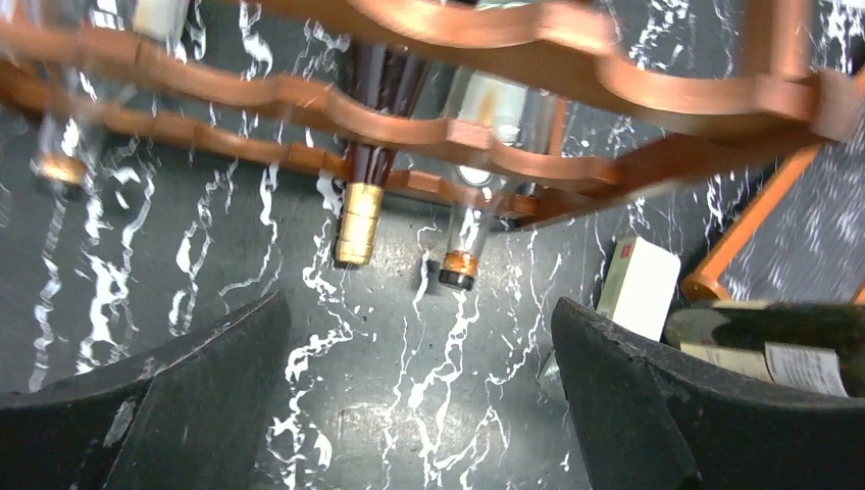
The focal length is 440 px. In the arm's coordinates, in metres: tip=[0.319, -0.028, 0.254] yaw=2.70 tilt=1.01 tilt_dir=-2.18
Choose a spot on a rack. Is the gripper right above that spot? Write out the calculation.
Rack: at (743, 119)
Going straight down, the gripper lands at: (348, 298)
Offset right in the picture ≈ 0.132 m
Offset up in the picture ≈ 0.074 m
Picture right, in the arm's axes = (cos(yaw), sin(yaw)) = (cos(2.70), sin(2.70)) = (-0.904, 0.427)
Picture up, in the arm's axes = (-sin(yaw), cos(yaw)) = (-0.427, -0.904)
Move = offset right · picture right + offset up · picture up = 0.132 · (-0.904, 0.427) + 0.074 · (-0.427, -0.904) = (-0.151, -0.011) m
Goal = tip + move = (0.319, -0.028) + (-0.151, -0.011) = (0.168, -0.039) m
Distance to move = √((-0.151)² + (-0.011)²) = 0.151 m
Lined up (within 0.02 m)? 0.151 ≥ 0.02, so no
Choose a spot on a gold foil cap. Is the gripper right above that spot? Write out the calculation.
Gold foil cap: at (364, 194)
Going straight down, the gripper lands at: (348, 298)
Offset right in the picture ≈ 0.006 m
Offset up in the picture ≈ 0.081 m
Picture right, in the arm's axes = (cos(yaw), sin(yaw)) = (cos(2.70), sin(2.70)) = (-0.904, 0.427)
Picture up, in the arm's axes = (-sin(yaw), cos(yaw)) = (-0.427, -0.904)
Move = offset right · picture right + offset up · picture up = 0.006 · (-0.904, 0.427) + 0.081 · (-0.427, -0.904) = (-0.040, -0.071) m
Goal = tip + move = (0.319, -0.028) + (-0.040, -0.071) = (0.279, -0.099) m
Distance to move = √((-0.040)² + (-0.071)²) = 0.081 m
Lined up (within 0.02 m)? 0.081 ≥ 0.02, so no
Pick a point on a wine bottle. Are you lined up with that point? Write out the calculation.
Wine bottle: at (791, 344)
Going straight down, the gripper lands at: (348, 298)
Offset right in the picture ≈ 0.291 m
Offset up in the picture ≈ -0.031 m
Picture right, in the arm's axes = (cos(yaw), sin(yaw)) = (cos(2.70), sin(2.70)) = (-0.904, 0.427)
Picture up, in the arm's axes = (-sin(yaw), cos(yaw)) = (-0.427, -0.904)
Move = offset right · picture right + offset up · picture up = 0.291 · (-0.904, 0.427) + (-0.031) · (-0.427, -0.904) = (-0.250, 0.152) m
Goal = tip + move = (0.319, -0.028) + (-0.250, 0.152) = (0.069, 0.124) m
Distance to move = √((-0.250)² + 0.152²) = 0.293 m
Lined up (within 0.02 m)? 0.293 ≥ 0.02, so no
